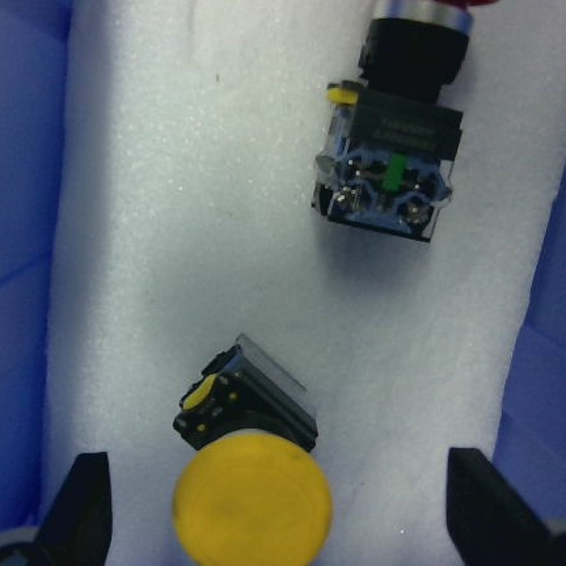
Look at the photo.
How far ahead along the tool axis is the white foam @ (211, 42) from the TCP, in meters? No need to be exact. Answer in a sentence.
In the pointing direction, the distance still to close between the jaws and the white foam @ (211, 42) is 0.05 meters.
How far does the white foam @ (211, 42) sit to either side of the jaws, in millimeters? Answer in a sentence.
The sideways correction needed to align the end effector with the white foam @ (211, 42) is 18 millimeters to the left.
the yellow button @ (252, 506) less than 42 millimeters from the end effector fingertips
yes
